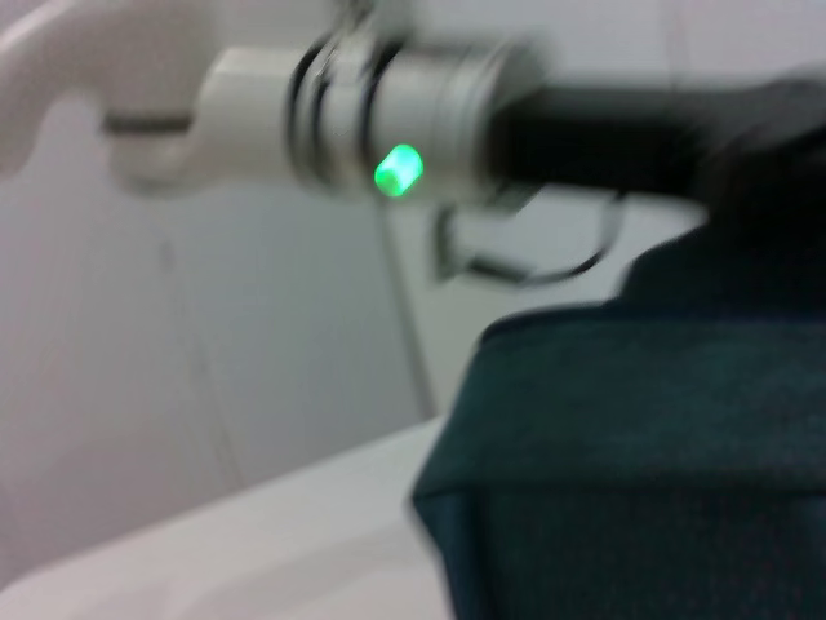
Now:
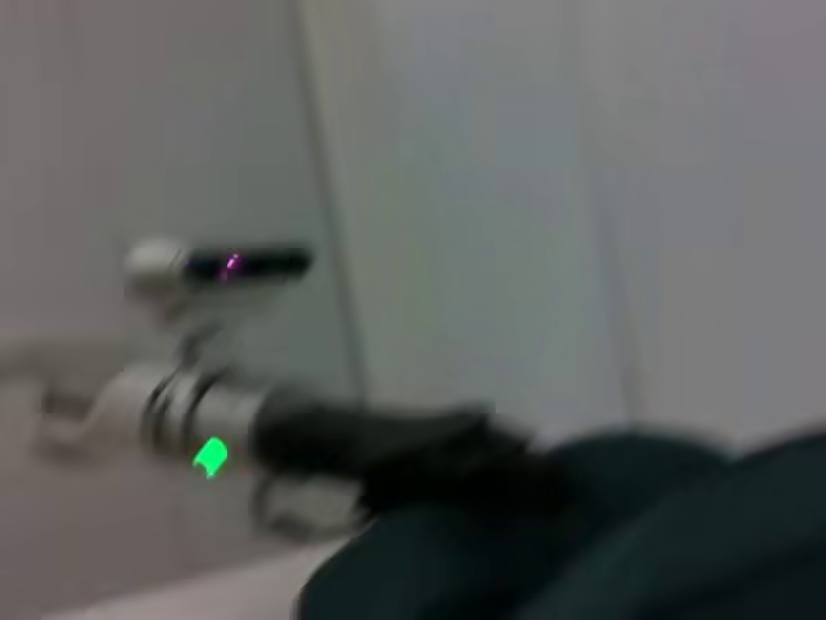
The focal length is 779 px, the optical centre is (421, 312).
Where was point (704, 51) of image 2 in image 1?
out of view
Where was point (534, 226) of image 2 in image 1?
[588, 41]
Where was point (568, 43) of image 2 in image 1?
out of view
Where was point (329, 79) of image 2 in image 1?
out of view
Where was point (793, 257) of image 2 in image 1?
out of view
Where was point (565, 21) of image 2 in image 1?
out of view
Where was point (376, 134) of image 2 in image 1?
out of view
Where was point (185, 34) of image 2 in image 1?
out of view
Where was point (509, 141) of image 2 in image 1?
out of view
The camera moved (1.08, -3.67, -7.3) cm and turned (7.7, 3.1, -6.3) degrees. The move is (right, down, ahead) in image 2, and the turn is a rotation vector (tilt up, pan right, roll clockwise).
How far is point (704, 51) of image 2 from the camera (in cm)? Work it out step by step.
Same point in image 1: out of view, so can't triangulate
Depth ≈ 51.7 cm
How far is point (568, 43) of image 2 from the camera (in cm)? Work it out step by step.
Same point in image 1: out of view, so can't triangulate
Depth ≈ 64.6 cm
